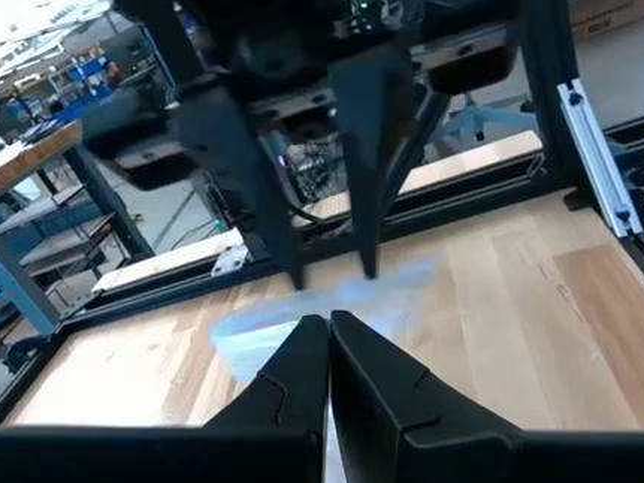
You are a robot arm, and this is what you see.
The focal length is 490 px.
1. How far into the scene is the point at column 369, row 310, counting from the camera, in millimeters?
501 millimeters
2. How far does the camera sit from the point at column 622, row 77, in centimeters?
261.4 centimeters
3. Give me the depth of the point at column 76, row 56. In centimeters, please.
398.6 centimeters
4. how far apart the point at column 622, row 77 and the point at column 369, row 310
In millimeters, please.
2742 millimeters
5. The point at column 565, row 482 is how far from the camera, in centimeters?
3.7 centimeters
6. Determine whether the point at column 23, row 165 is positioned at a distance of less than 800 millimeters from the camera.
nope
